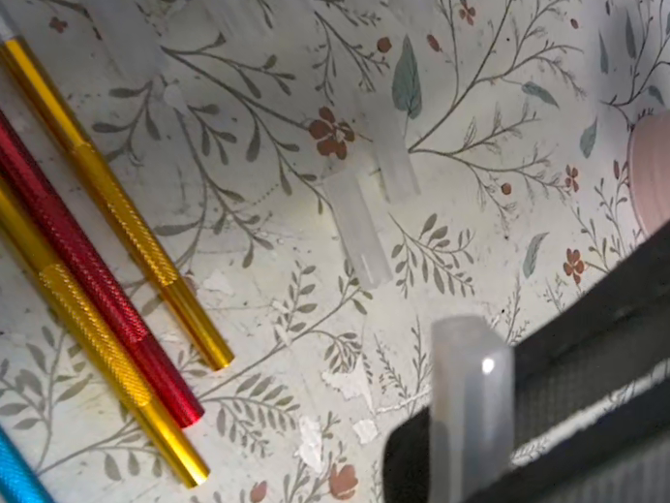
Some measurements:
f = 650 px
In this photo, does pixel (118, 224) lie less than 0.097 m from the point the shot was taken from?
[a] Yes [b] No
b
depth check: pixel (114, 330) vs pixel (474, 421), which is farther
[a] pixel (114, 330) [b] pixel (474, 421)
a
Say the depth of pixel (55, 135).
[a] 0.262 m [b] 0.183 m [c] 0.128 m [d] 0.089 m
b
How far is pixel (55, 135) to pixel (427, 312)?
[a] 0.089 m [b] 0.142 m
b
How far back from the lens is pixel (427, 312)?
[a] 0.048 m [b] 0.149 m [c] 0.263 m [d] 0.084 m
c
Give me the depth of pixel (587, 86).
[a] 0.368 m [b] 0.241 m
a
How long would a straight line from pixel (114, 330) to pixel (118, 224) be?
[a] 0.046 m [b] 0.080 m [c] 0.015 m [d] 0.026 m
d
